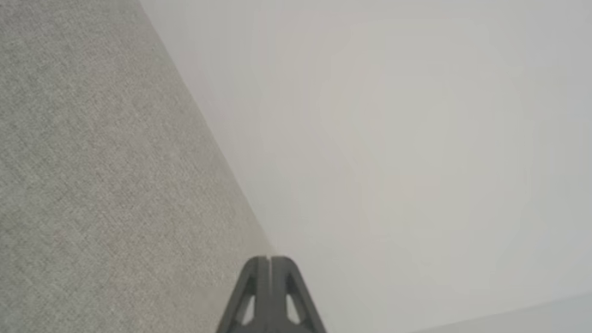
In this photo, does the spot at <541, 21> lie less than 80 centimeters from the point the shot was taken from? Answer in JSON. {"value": true}
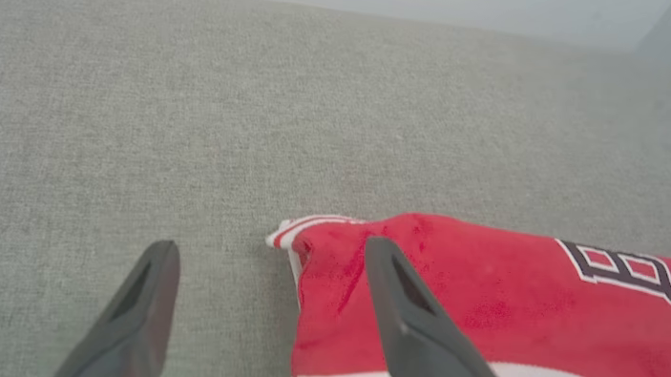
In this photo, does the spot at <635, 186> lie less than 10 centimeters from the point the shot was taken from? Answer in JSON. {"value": false}
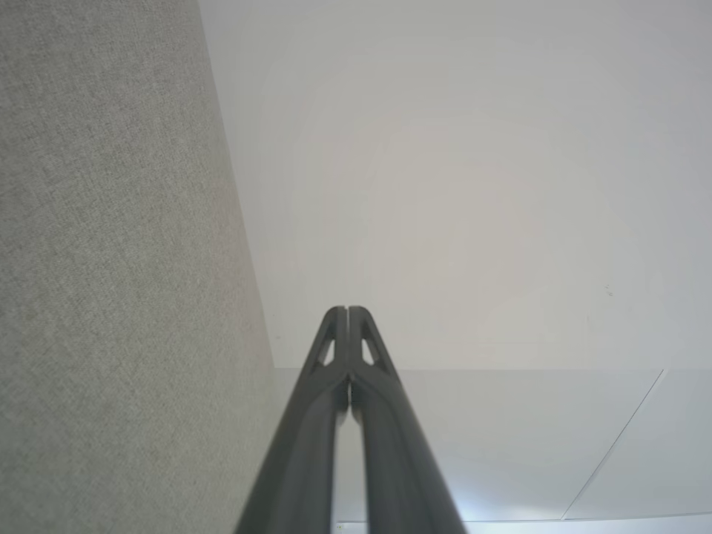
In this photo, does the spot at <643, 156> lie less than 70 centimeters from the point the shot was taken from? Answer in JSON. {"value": true}
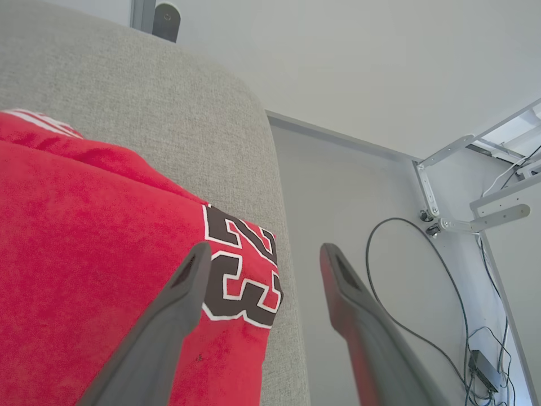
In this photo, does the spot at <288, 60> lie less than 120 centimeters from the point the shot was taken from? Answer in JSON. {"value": true}
